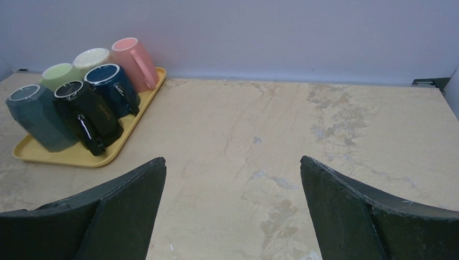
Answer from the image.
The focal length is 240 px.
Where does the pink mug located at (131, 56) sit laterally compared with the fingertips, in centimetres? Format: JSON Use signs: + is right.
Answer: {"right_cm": -21.4}
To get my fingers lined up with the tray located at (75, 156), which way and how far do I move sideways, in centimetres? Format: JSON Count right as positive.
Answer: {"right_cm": -29.3}
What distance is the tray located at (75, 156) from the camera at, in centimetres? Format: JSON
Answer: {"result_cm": 43.4}
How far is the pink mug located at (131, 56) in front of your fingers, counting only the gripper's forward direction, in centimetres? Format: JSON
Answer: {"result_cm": 37.5}
